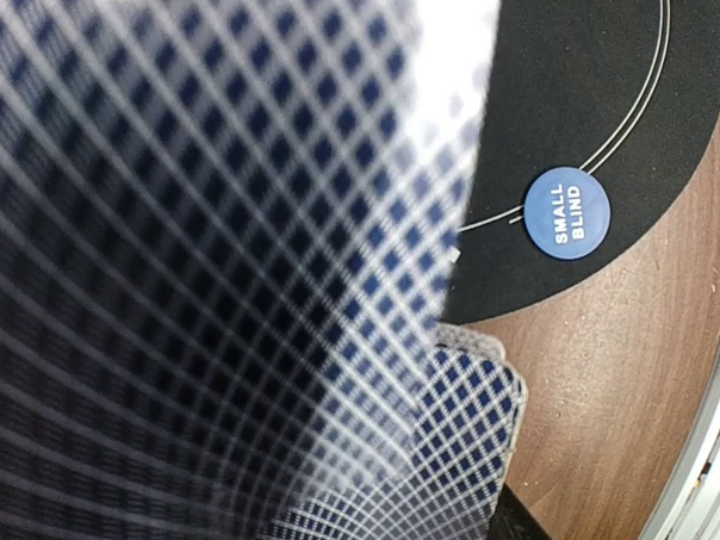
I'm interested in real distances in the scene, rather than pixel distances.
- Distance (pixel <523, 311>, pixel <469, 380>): 16.1 cm
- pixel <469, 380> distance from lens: 6.1 cm
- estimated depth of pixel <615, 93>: 17.7 cm
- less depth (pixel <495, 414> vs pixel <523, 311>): pixel <495, 414>
